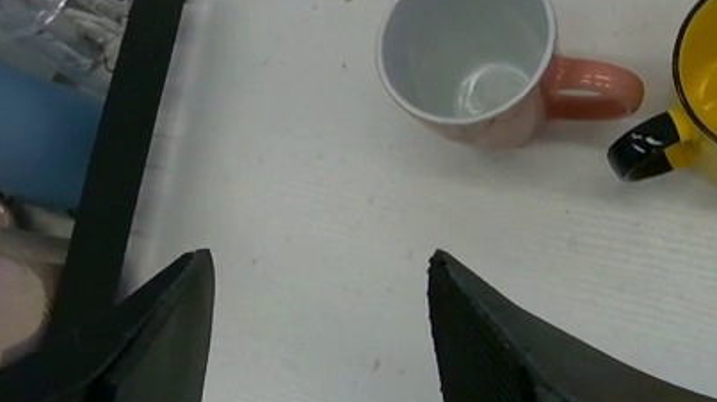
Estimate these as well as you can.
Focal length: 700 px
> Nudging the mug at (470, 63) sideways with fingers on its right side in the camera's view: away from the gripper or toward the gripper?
Toward the gripper.
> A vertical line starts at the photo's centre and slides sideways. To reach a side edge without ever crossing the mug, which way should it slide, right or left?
Left.
